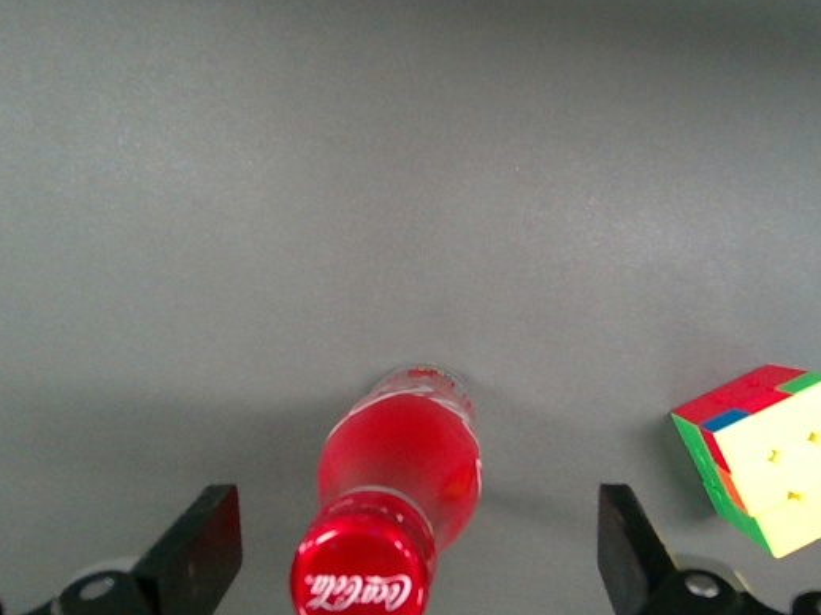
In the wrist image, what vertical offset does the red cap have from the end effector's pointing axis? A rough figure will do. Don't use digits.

down: one millimetre

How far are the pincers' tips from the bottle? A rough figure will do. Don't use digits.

twenty-eight millimetres

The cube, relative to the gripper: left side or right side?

right

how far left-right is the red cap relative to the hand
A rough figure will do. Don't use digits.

left: nine millimetres

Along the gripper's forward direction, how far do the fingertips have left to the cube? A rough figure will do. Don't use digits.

eighty-seven millimetres

